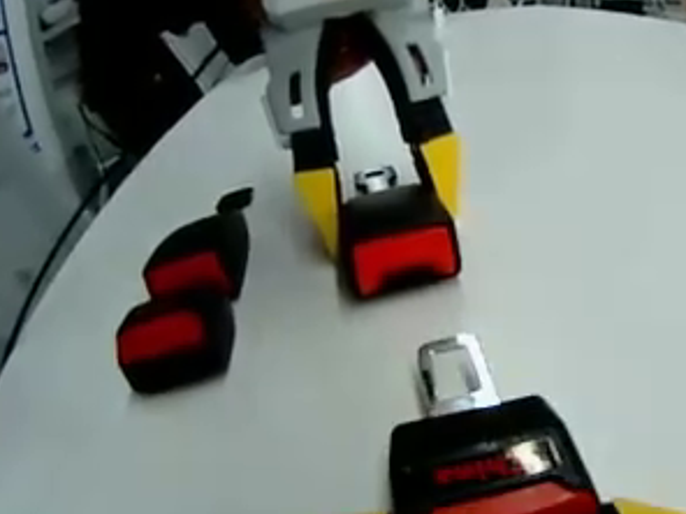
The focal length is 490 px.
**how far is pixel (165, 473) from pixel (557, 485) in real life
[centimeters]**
I get 13.8 cm.

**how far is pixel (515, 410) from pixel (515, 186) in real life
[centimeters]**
I get 19.2 cm.

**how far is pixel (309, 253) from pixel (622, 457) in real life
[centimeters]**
I get 19.1 cm.

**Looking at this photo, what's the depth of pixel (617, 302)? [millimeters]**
Roughly 174 mm from the viewpoint.

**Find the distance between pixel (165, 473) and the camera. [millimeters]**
That's 163 mm.

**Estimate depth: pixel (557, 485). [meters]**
Estimated at 0.093 m.

